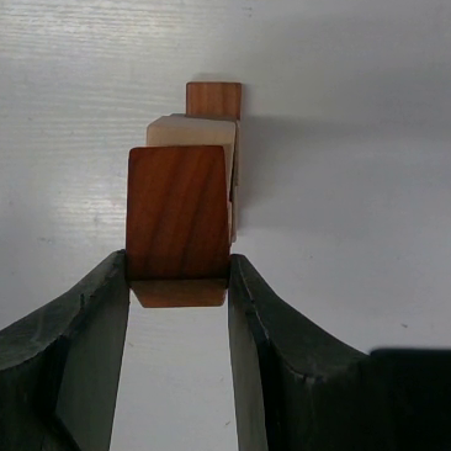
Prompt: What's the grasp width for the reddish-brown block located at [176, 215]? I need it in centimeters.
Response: 2.9

